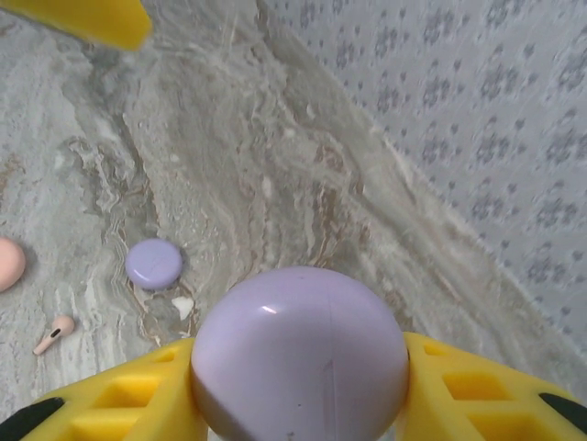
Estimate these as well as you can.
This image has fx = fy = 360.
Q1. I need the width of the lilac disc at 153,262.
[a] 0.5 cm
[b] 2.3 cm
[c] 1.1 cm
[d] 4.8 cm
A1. [d]

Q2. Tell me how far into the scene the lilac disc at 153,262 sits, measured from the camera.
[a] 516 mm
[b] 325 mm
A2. [b]

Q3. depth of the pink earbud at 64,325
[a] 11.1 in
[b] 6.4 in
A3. [a]

